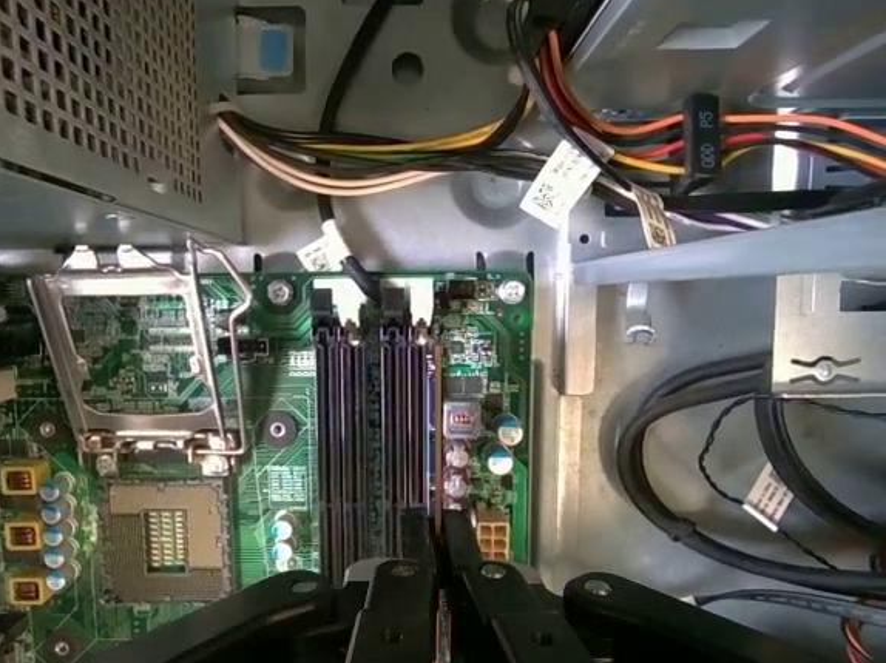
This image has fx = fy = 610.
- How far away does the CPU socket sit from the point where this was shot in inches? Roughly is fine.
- 8 inches
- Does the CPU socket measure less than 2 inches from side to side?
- yes
